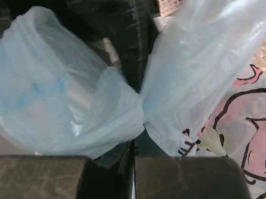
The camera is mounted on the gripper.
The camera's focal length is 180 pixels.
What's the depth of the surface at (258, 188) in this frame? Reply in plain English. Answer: Measured from the camera, the surface at (258, 188) is 21.4 cm away.
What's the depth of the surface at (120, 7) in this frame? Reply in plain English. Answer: Measured from the camera, the surface at (120, 7) is 6.9 cm away.
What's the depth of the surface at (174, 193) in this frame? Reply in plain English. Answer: Measured from the camera, the surface at (174, 193) is 2.9 cm away.
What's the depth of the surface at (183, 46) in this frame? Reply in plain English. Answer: Measured from the camera, the surface at (183, 46) is 10.0 cm away.
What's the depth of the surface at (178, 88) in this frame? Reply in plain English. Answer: Measured from the camera, the surface at (178, 88) is 10.1 cm away.
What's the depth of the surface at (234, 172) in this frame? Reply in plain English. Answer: Measured from the camera, the surface at (234, 172) is 3.1 cm away.
